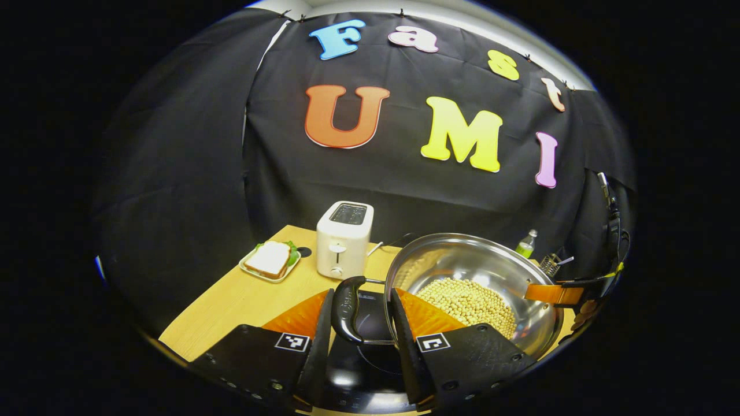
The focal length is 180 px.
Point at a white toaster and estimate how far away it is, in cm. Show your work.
Location: (344, 240)
Opposite edges: (316, 236), (367, 243)
Span in the image = sqrt((367 - 316)**2 + (243 - 236)**2) = 51 px
Physical span ~ 11.5 cm
Depth = focal length * physical span / span in the image = 180 * 11.5 / 51 = 40.6 cm
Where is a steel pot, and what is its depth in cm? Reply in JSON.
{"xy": [480, 272], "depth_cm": 22.5}
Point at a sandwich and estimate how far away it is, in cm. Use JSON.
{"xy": [270, 261], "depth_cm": 39.1}
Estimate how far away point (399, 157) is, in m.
0.630
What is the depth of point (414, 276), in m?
0.211
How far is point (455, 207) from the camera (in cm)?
65.0
